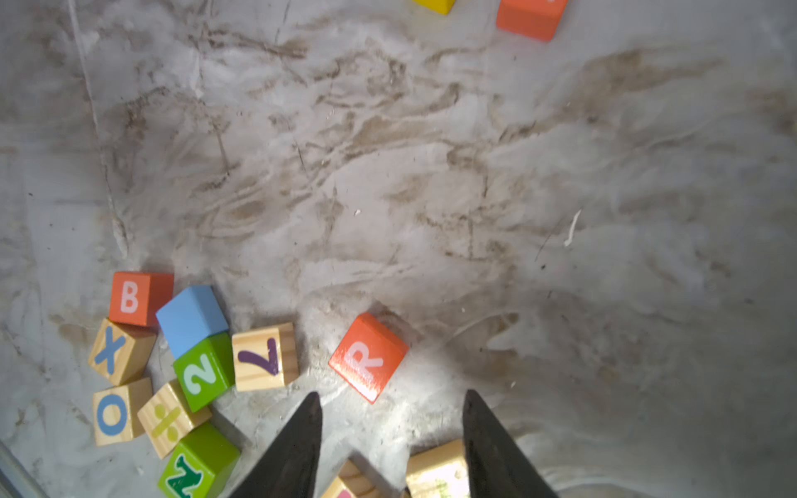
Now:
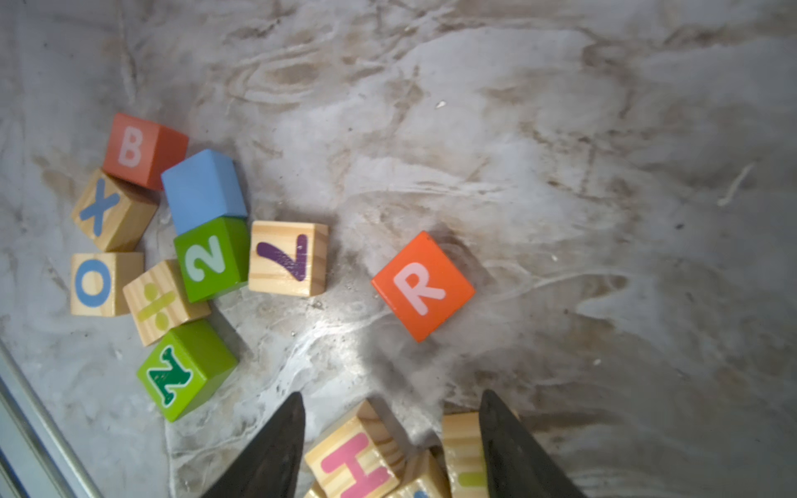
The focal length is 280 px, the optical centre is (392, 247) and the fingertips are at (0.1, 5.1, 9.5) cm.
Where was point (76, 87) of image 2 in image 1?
[79, 253]
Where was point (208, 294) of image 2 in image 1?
[206, 402]
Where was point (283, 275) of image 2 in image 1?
[262, 374]
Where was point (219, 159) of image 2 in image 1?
[199, 291]
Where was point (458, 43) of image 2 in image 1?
[360, 166]
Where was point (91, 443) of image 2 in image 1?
out of view
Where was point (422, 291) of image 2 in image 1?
[366, 363]
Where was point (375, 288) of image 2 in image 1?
[333, 367]
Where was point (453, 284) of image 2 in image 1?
[387, 352]
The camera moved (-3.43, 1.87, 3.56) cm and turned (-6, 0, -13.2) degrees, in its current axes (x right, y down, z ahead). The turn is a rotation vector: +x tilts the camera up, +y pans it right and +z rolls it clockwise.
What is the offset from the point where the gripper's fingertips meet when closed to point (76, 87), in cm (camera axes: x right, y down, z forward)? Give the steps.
Match in image 1: (79, 253)
Lens distortion: small, but non-square pixels can throw off triangulation
Estimated depth ≈ 16.4 cm
Right of the camera ≈ -18.6 cm
Down from the camera ≈ -8.8 cm
From the fingertips = (right, down, depth) − fingertips = (-18.6, -8.8, 16.4) − (0.1, 5.1, 9.5) = (-18.7, -13.9, 6.9) cm
Between the fingers? no
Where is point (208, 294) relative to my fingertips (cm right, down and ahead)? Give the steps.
Match in image 1: (206, 402)
Lens distortion: small, but non-square pixels can throw off triangulation
Estimated depth ≈ 12.6 cm
Right of the camera = (x − centre x) × depth ÷ focal length = (208 − 392) × 12.6 ÷ 280 = -8.3 cm
Down from the camera = (y − centre y) × depth ÷ focal length = (294 − 247) × 12.6 ÷ 280 = 2.1 cm
From the fingertips = (right, down, depth) − fingertips = (-8.3, 2.1, 12.6) − (0.1, 5.1, 9.5) = (-8.4, -3.0, 3.1) cm
Between the fingers? no
